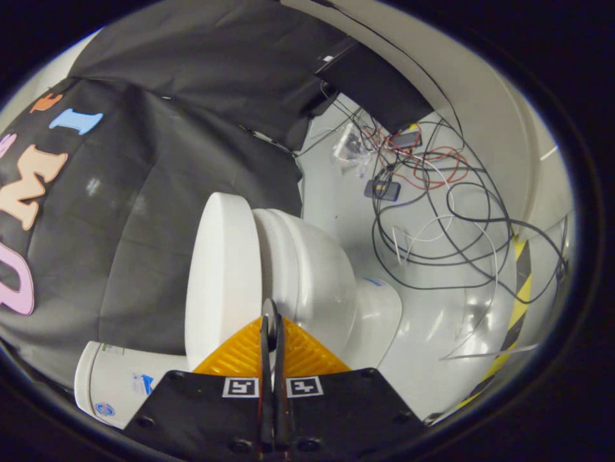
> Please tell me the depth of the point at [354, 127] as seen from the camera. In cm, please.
Approximately 69.2 centimetres.
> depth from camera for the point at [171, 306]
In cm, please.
Somewhere near 54.2 centimetres.
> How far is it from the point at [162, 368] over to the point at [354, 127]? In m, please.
About 1.042 metres.
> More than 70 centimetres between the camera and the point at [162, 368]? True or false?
False.
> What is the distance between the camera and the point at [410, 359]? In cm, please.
29.8 centimetres or so.
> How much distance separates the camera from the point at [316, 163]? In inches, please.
Roughly 34.8 inches from the viewpoint.
